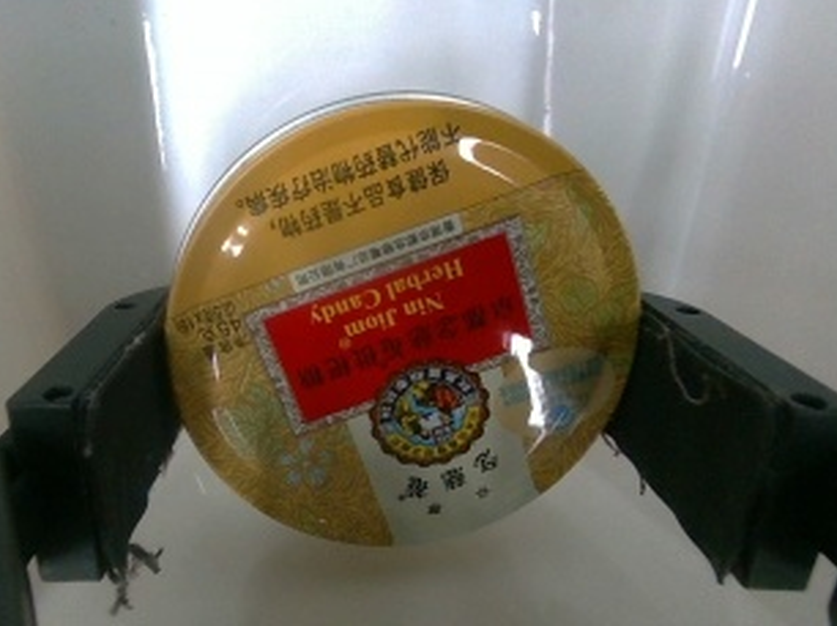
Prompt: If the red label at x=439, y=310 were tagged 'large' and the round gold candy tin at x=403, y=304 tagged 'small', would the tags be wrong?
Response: yes

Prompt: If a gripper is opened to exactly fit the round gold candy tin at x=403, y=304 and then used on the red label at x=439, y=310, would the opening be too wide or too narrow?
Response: too wide

